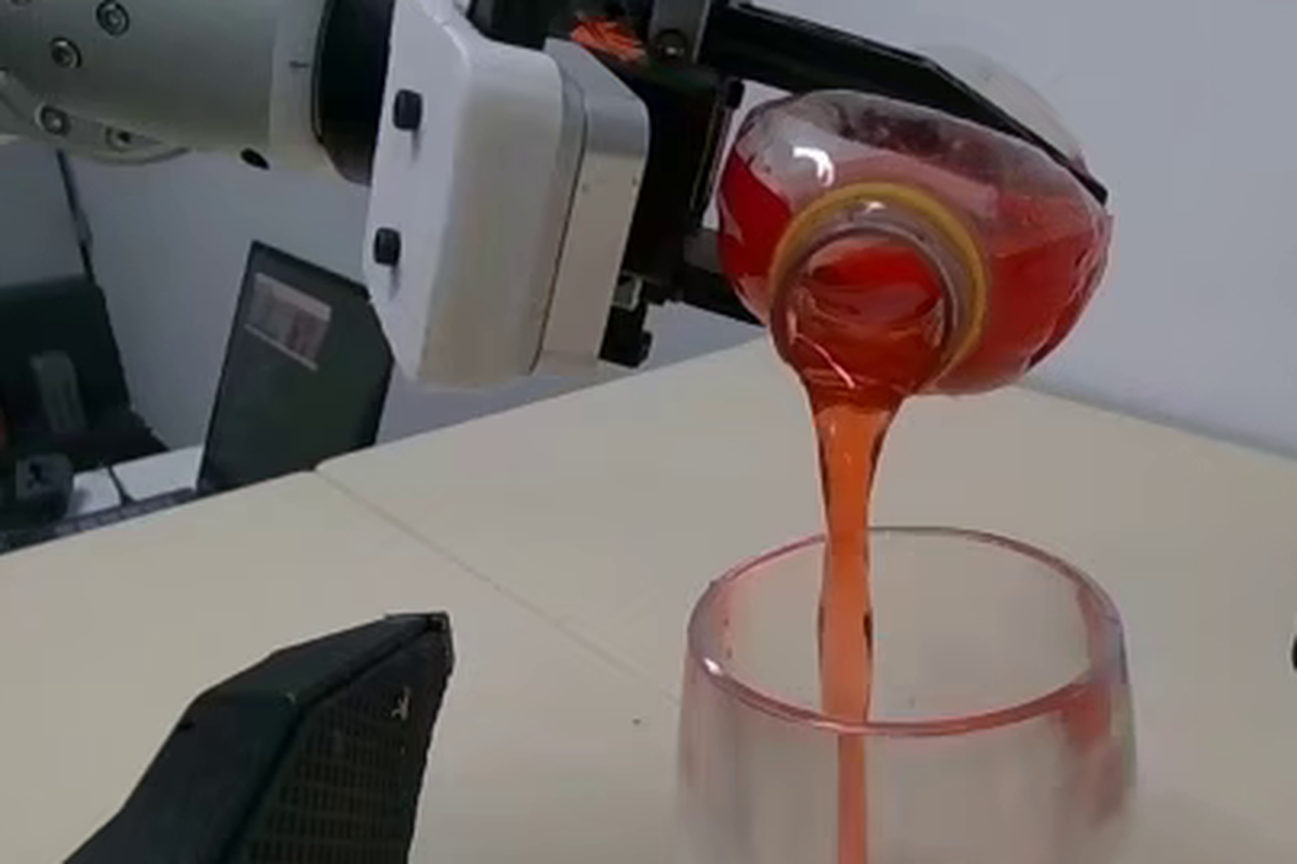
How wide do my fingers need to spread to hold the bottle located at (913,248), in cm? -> 5.7 centimeters wide.
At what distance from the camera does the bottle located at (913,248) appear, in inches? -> That's 6.7 inches.
